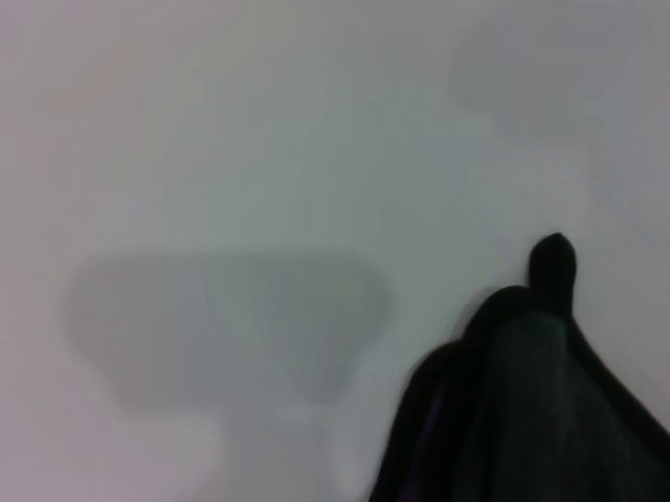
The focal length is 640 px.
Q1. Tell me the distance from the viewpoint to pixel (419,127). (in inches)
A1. 9.4

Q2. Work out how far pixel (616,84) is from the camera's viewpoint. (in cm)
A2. 25.1

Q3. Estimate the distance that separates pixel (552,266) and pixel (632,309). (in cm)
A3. 3.2

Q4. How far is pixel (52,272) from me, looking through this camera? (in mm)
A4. 211

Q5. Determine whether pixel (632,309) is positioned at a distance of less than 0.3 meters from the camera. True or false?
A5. True.

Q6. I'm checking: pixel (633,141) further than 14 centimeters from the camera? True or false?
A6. True.

